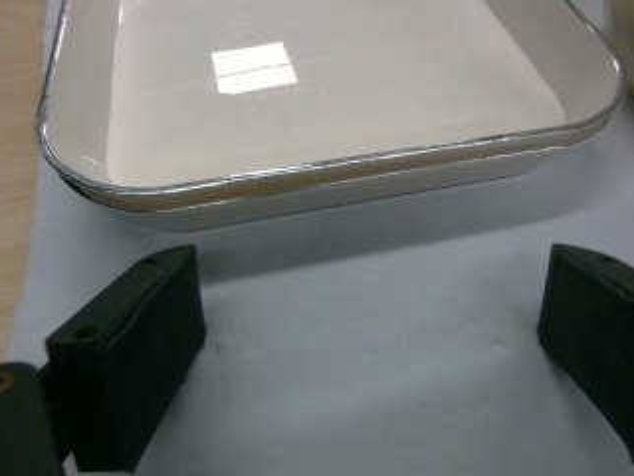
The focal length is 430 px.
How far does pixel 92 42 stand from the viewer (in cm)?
13.7

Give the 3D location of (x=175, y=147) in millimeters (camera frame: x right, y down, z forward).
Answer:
(-42, -27, 130)

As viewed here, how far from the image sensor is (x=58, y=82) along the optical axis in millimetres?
112

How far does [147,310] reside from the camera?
0.068 metres

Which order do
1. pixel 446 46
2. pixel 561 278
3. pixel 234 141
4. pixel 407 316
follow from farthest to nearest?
1. pixel 446 46
2. pixel 234 141
3. pixel 407 316
4. pixel 561 278

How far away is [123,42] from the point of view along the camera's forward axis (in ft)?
0.514

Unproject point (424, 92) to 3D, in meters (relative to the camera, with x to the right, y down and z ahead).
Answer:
(0.037, -0.049, 0.143)

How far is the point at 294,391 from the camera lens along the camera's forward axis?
9.5 cm

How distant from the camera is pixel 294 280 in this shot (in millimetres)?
110

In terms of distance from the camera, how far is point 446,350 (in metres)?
0.099

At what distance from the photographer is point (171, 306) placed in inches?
2.98

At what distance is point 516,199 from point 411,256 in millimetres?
38

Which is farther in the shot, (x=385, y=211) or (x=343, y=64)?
(x=343, y=64)

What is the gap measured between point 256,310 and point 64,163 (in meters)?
0.053

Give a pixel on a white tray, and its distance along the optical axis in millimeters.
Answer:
[316, 90], 144 millimeters

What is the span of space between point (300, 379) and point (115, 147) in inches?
3.44

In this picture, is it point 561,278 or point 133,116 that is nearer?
point 561,278

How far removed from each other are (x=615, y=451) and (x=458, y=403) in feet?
0.109
